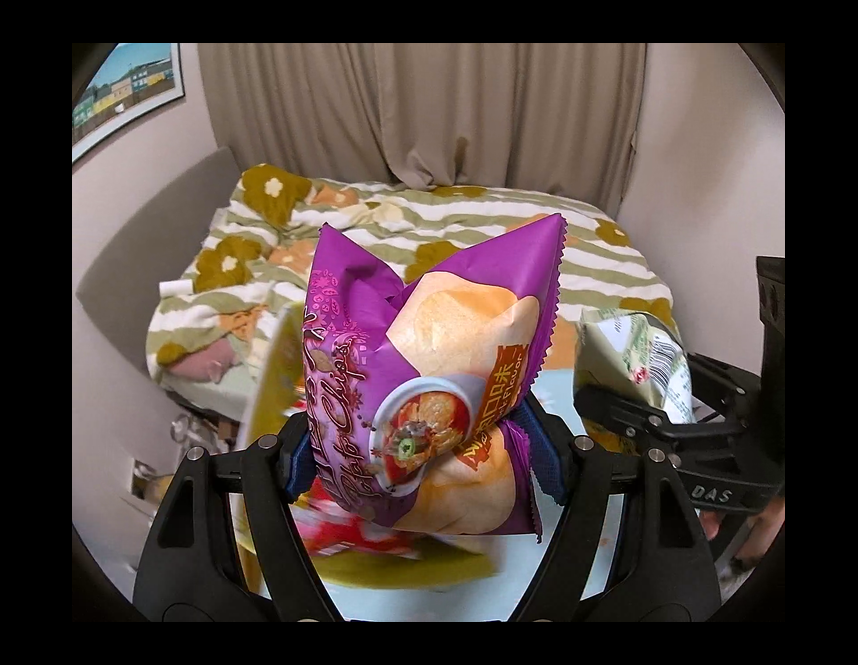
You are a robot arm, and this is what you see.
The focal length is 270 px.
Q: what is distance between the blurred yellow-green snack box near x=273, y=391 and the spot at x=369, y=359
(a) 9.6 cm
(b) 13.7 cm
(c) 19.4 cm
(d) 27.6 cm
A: (d) 27.6 cm
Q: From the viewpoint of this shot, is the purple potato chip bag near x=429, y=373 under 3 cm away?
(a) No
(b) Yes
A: (a) No
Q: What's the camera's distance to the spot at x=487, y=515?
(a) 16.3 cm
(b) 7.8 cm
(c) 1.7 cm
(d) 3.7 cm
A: (b) 7.8 cm
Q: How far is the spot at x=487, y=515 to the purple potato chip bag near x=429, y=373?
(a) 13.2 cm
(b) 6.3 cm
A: (b) 6.3 cm
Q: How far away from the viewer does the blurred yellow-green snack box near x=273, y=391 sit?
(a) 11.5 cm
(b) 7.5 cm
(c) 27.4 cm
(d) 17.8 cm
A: (c) 27.4 cm
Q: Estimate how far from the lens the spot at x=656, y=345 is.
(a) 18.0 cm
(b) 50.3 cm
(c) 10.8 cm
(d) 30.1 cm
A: (c) 10.8 cm
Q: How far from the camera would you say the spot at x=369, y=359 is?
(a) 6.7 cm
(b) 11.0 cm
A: (a) 6.7 cm
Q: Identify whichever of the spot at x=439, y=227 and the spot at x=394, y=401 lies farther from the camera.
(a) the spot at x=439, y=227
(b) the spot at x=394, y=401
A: (a) the spot at x=439, y=227
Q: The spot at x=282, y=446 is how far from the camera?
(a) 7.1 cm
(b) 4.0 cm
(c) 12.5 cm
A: (a) 7.1 cm
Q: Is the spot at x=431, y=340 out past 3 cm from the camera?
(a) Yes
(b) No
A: (a) Yes
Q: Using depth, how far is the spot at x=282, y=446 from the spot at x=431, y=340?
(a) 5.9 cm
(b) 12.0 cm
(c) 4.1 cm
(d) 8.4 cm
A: (a) 5.9 cm
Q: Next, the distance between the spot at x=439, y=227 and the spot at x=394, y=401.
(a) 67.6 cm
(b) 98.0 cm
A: (b) 98.0 cm
